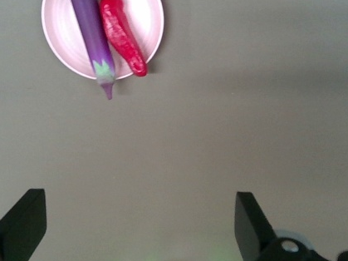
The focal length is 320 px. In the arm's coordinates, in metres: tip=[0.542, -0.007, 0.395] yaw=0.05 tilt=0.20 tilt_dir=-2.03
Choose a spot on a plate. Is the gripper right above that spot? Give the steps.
Plate: pixel (146, 3)
Where the gripper would land: (178, 64)
Gap right in the image ≈ -0.048 m
Gap up in the image ≈ 0.102 m
Image right, in the arm's axes = (cos(yaw), sin(yaw)) = (cos(0.05), sin(0.05)) = (0.999, 0.050)
Image up, in the arm's axes = (-sin(yaw), cos(yaw)) = (-0.050, 0.999)
Move = gap right × image right + gap up × image up = -0.048 × (0.999, 0.050) + 0.102 × (-0.050, 0.999) = (-0.053, 0.099) m
Target = tip + move = (0.542, -0.007) + (-0.053, 0.099) = (0.489, 0.092) m
Distance to move = √((-0.053)² + 0.099²) = 0.112 m
Lined up (within 0.02 m)? 0.112 ≥ 0.02, so no
